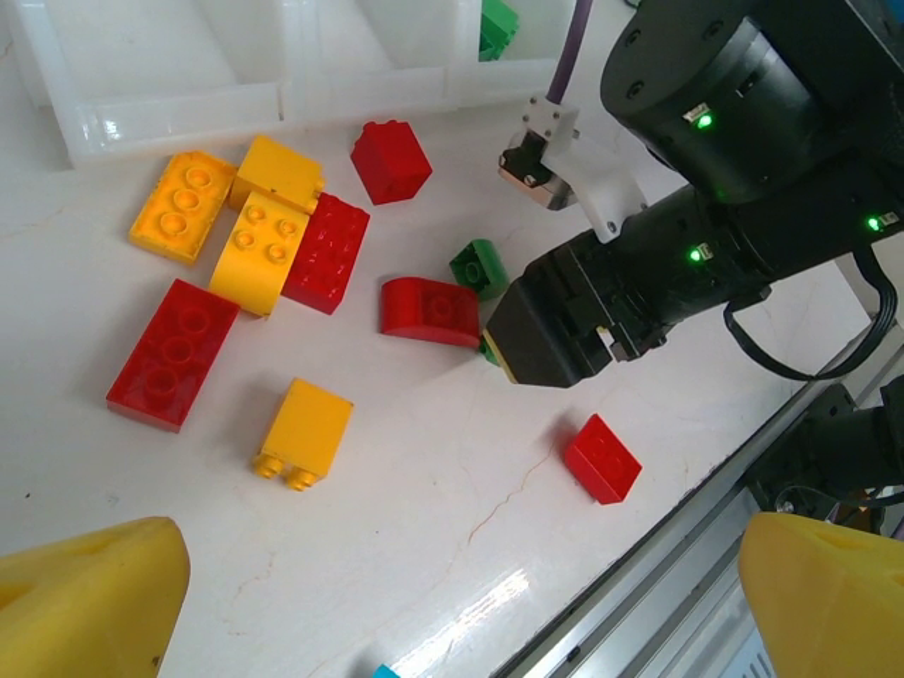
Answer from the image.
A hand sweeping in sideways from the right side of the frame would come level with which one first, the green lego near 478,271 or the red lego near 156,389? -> the green lego
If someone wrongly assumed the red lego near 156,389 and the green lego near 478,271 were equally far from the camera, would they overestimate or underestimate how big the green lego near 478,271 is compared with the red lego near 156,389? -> underestimate
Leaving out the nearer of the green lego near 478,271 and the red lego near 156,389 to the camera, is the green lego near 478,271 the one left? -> yes
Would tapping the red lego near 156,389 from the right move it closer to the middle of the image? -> no
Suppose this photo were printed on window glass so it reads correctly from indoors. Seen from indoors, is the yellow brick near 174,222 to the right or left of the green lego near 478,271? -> left
